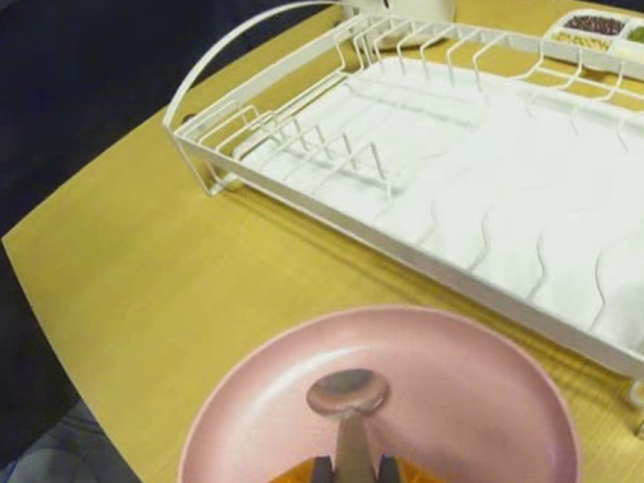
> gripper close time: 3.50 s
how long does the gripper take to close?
3.50 s
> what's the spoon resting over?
the pink plate
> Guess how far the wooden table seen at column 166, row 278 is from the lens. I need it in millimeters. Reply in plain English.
The distance between the lens and the wooden table seen at column 166, row 278 is 385 mm.
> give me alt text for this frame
A gripper holds a spoon over a plate beside an empty dish rack on a table.
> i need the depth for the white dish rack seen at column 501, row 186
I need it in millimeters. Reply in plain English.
Looking through the camera, the white dish rack seen at column 501, row 186 is about 334 mm away.
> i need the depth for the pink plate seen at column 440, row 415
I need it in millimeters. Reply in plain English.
The depth of the pink plate seen at column 440, row 415 is 226 mm.
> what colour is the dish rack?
The dish rack is white.
